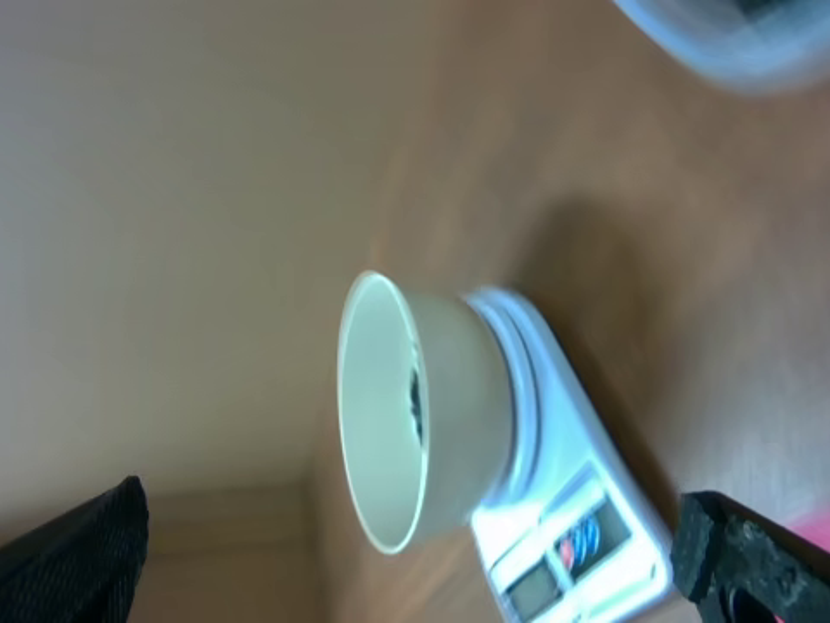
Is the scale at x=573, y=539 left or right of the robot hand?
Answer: right
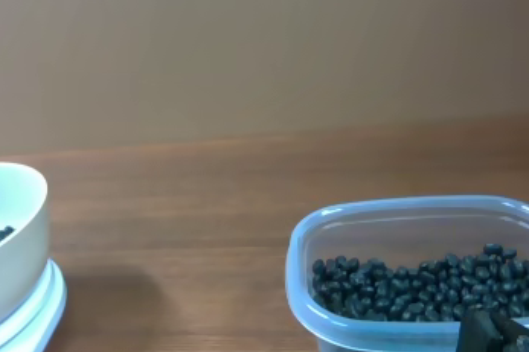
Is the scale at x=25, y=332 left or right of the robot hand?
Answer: left
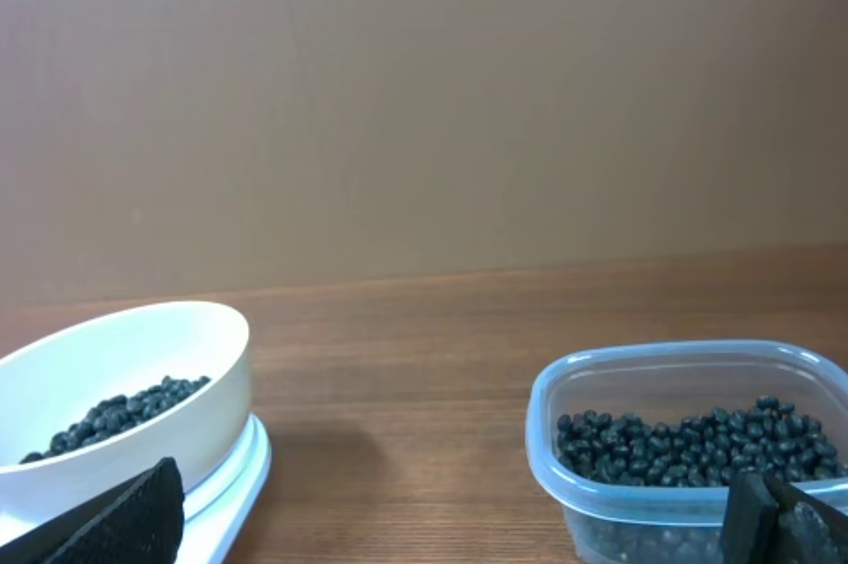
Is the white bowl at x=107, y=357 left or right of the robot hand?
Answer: left
